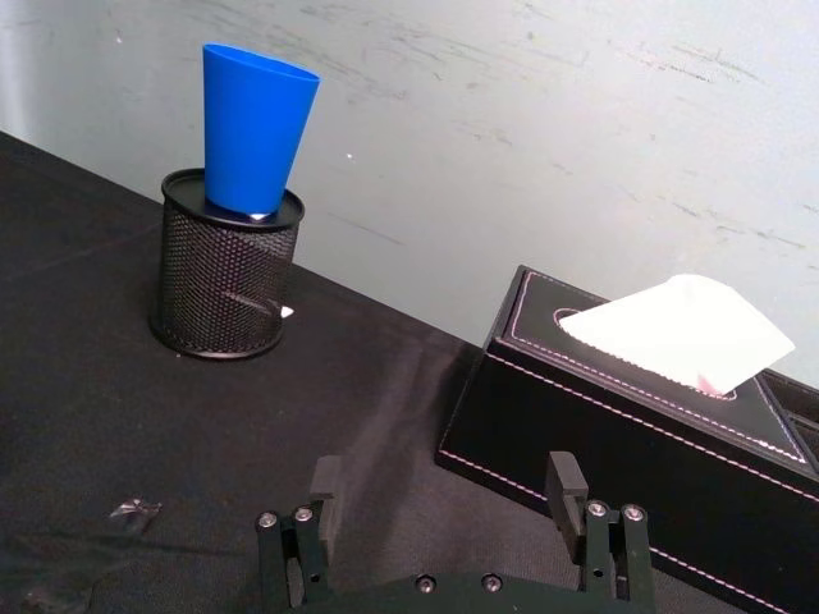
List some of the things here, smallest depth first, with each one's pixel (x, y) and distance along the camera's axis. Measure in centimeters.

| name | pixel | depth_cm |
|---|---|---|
| black leather tissue box | [727, 486] | 25.0 |
| blue plastic cup | [256, 108] | 26.0 |
| white tissue | [698, 331] | 28.4 |
| black mesh pen holder | [224, 273] | 29.2 |

